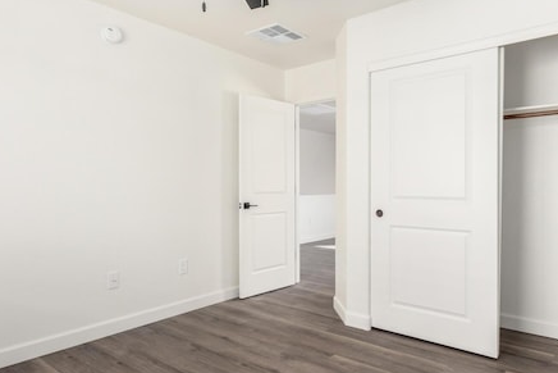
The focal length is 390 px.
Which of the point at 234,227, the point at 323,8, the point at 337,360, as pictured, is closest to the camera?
the point at 337,360

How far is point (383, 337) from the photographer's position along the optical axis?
3.03 metres

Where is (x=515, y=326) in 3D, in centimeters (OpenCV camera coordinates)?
(194, 114, 310)

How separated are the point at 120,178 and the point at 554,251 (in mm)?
3541

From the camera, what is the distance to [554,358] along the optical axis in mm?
2573

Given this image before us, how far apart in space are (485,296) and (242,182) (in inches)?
98.6

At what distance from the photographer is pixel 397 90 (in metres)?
3.05

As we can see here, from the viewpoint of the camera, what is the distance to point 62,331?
298cm

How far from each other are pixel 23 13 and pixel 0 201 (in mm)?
1315

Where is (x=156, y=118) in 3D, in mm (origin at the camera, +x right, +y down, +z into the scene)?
(-1096, -617, 3564)

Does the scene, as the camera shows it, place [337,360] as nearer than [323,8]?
Yes

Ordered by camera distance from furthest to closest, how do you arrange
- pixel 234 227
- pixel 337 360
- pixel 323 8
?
pixel 234 227
pixel 323 8
pixel 337 360

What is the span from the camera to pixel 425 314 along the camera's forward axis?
2.92 meters

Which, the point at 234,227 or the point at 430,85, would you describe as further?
the point at 234,227

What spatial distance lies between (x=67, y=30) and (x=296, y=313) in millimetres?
3016

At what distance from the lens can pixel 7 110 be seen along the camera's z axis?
2.73m

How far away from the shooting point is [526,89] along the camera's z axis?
304 centimetres

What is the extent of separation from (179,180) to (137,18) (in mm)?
1465

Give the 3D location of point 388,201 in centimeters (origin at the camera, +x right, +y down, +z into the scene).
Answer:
(90, 12, 312)

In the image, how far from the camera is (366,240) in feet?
10.6

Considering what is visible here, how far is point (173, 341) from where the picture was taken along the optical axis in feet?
10.0

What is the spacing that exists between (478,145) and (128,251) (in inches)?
114
